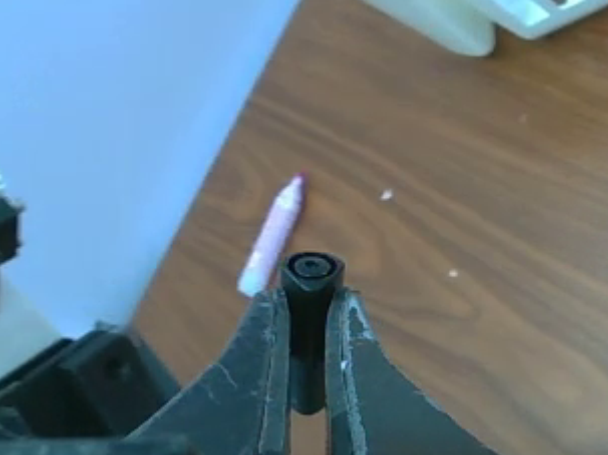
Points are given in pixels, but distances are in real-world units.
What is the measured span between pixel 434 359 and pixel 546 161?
0.133 meters

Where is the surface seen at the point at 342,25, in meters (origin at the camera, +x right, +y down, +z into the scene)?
(0.032, -0.166, 0.646)

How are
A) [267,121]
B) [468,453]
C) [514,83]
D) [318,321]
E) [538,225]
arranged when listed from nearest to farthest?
[468,453], [318,321], [538,225], [514,83], [267,121]

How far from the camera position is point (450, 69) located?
1.761ft

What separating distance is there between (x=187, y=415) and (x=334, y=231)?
0.482 metres

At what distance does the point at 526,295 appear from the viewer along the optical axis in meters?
0.435

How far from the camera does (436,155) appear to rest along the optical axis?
52.0 cm

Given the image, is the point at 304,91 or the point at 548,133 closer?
the point at 548,133

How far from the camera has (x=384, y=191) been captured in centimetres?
54.5

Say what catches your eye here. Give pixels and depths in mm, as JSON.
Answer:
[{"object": "black pen cap", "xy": [306, 275], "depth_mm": 139}]

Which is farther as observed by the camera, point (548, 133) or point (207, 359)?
point (207, 359)

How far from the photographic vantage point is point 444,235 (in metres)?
0.493

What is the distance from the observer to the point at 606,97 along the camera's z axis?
17.26 inches

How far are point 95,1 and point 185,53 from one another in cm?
9.2

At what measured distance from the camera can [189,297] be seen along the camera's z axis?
0.678 meters

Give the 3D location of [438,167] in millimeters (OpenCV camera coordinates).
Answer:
(88, -40, 516)

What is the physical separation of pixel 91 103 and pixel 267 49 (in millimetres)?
167

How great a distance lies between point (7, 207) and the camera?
237 mm
